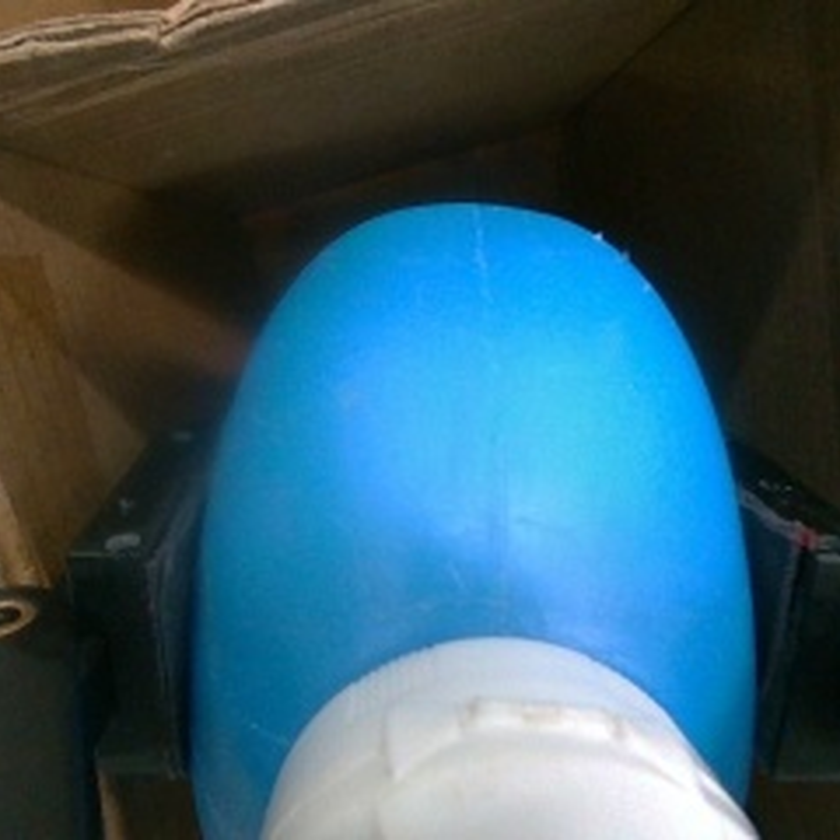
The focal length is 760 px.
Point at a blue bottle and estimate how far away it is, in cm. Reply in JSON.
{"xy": [474, 484], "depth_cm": 7.0}
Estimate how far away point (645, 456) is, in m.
0.074
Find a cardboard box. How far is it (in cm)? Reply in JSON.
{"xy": [96, 162], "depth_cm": 10.4}
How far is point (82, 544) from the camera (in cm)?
6.9
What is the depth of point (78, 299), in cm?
10.1
